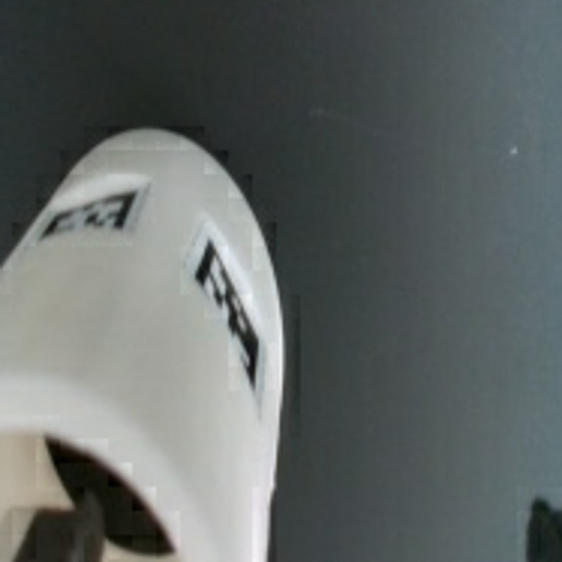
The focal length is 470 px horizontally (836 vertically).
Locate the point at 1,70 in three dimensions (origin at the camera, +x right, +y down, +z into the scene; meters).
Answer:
(-0.088, -0.037, 0.150)

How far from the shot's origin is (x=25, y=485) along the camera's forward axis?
0.142m

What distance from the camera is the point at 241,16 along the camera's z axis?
0.507 ft

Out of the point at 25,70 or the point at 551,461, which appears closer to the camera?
the point at 25,70

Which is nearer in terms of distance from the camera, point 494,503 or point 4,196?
point 4,196

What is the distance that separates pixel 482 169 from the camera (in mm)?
167

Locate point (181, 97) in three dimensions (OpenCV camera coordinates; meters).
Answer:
(-0.032, -0.034, 0.156)

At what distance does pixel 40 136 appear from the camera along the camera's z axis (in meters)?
0.153

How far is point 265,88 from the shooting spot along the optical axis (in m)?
0.158

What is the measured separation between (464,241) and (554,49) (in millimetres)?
47

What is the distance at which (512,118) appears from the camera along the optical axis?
16.6 centimetres

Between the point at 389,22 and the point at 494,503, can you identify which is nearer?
the point at 389,22

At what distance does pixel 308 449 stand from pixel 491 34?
10.3cm

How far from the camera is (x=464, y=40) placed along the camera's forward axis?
0.161 m

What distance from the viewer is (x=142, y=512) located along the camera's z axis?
16.8 centimetres

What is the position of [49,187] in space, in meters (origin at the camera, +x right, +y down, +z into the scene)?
(-0.075, -0.017, 0.155)

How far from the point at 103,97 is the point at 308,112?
0.066 m

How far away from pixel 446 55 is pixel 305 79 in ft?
0.158

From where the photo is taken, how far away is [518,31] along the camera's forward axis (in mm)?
163

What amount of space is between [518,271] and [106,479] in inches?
5.99

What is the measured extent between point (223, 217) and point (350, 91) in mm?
55
